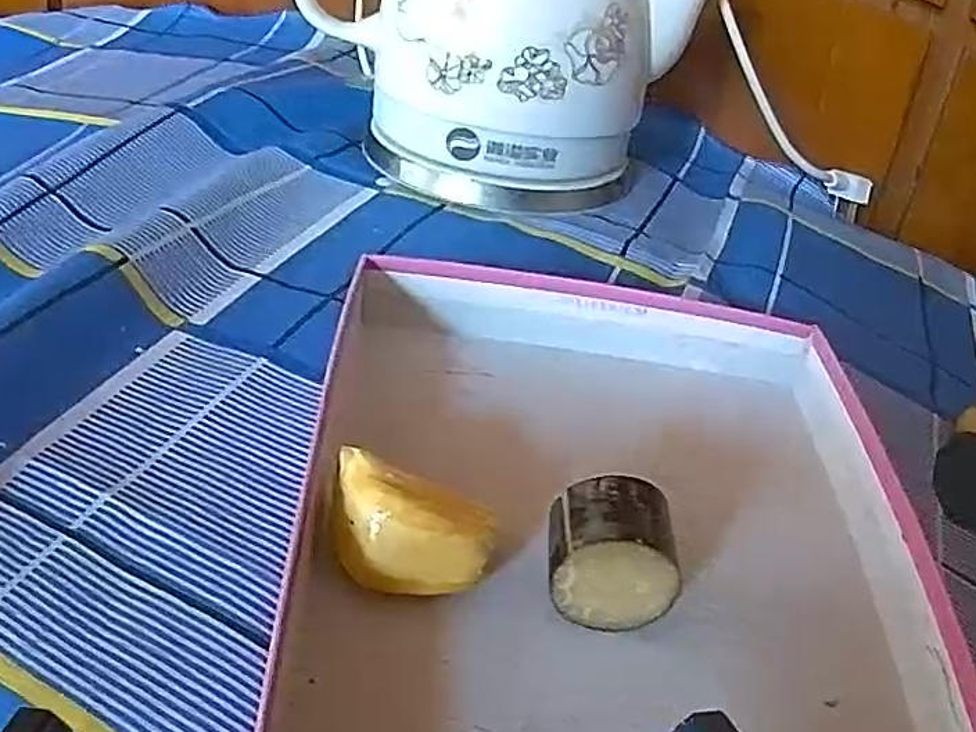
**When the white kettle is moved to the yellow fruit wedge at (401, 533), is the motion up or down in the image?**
down

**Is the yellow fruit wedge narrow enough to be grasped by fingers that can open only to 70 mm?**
yes

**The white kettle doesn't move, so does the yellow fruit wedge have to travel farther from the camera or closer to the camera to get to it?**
farther

